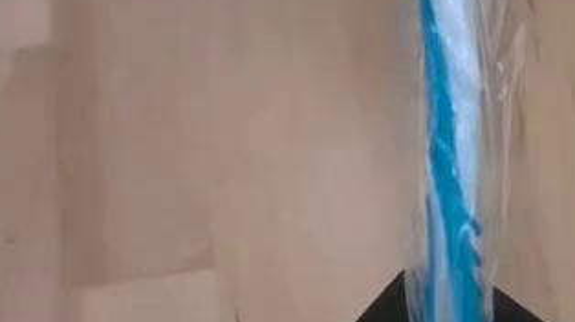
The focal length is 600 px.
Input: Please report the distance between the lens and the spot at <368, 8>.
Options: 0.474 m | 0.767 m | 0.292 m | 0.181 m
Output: 0.181 m
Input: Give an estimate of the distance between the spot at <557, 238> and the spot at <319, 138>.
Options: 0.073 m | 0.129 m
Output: 0.073 m
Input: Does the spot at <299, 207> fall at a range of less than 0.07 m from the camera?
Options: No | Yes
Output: No
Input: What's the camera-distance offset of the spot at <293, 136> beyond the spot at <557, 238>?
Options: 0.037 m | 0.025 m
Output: 0.025 m
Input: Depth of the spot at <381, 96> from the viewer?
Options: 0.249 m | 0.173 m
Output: 0.173 m
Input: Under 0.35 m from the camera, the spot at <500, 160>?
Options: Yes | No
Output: Yes
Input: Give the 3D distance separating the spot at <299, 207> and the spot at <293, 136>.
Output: 0.021 m
